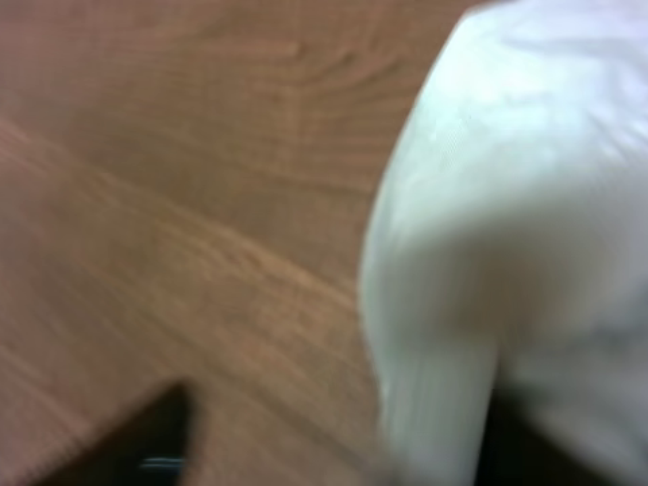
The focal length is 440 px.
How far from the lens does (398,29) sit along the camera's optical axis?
239mm

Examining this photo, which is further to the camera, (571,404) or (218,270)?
(218,270)

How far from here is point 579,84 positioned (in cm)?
19.3

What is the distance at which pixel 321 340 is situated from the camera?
228 millimetres

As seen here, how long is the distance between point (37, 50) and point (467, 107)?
41.7cm

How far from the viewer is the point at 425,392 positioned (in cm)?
20.0

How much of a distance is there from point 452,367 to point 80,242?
287mm

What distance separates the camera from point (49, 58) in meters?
0.40

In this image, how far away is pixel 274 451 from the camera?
0.23 meters

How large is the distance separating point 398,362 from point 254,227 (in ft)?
0.37

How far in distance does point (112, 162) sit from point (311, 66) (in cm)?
17.5

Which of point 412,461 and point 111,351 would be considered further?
point 111,351

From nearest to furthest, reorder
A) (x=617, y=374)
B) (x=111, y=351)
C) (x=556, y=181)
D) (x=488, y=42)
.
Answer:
(x=617, y=374)
(x=556, y=181)
(x=488, y=42)
(x=111, y=351)

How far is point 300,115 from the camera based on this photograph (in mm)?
259

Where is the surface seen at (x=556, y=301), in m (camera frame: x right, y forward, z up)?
(0.097, 0.182, -0.024)

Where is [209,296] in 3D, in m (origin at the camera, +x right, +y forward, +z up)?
(-0.069, 0.267, -0.032)

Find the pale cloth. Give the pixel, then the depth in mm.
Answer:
[571, 176], 189 mm

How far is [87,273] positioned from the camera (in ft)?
1.07
